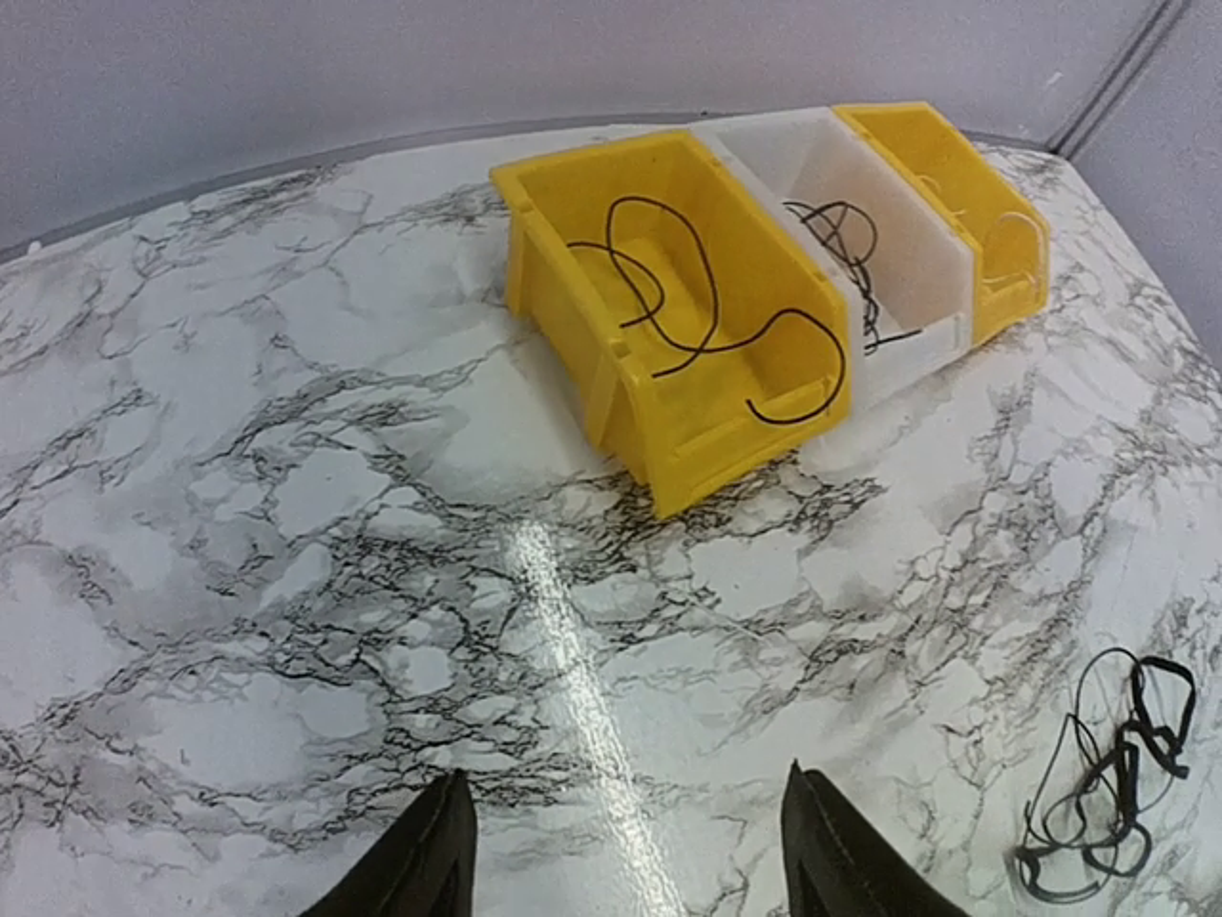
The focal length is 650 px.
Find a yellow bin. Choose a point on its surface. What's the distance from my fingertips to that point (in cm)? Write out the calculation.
Where the fingertips would meet: at (629, 806), depth ≈ 9.3 cm
Yellow bin: at (642, 415), depth ≈ 25.2 cm
Forward = object depth - fingertip depth = 25.2 - 9.3 = 15.9 cm
Right of the fingertips ≈ 0.7 cm
Down from the fingertips ≈ -7.5 cm
Straight-line distance = √(forward² + right² + down²) = √(15.9² + 0.7² + (-7.5)²) = 17.6 cm
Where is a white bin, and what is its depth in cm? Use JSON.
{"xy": [804, 157], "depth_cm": 38.7}
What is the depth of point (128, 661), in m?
0.229
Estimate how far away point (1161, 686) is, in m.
0.317
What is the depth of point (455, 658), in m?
0.263
